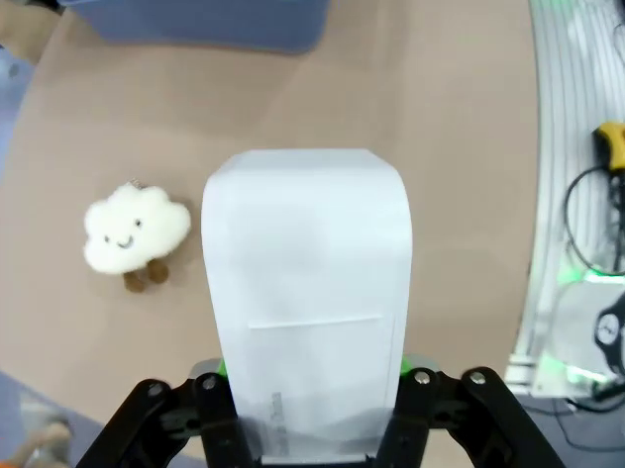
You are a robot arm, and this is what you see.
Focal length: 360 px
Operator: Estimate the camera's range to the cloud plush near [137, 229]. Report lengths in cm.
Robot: 26.3 centimeters.
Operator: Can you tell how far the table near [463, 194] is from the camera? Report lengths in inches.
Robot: 12.4 inches.
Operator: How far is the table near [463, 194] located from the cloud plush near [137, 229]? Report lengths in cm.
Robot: 28.7 centimeters.
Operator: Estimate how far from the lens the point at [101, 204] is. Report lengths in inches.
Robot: 10.8 inches.
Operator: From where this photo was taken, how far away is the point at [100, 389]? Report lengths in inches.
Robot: 11.3 inches.
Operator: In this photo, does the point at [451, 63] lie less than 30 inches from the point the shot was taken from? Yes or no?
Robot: Yes.
